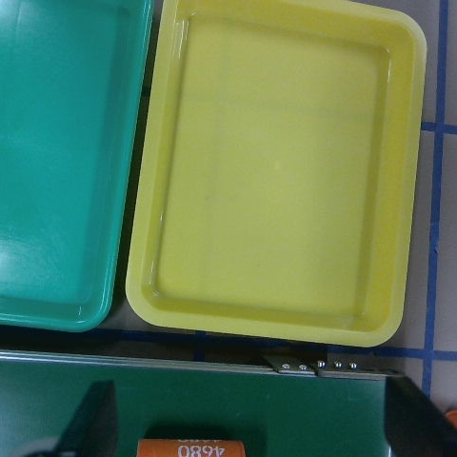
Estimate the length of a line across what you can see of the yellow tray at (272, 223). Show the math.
Real span ≈ 26.2 cm
Edge pixels: (143, 152), (414, 179)
Span in pixels = sqrt((414 - 143)^2 + (179 - 152)^2) = 272 px
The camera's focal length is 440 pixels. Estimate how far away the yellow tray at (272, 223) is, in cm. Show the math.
Depth = focal length * real span / span in pixels = 440 * 26.2 / 272 = 42.4 cm
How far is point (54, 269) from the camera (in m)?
0.413
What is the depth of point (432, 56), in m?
0.471
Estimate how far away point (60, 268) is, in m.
0.413
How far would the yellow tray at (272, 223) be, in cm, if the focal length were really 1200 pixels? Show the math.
Depth = focal length * real span / span in pixels = 1200 * 26.2 / 272 = 115.6 cm
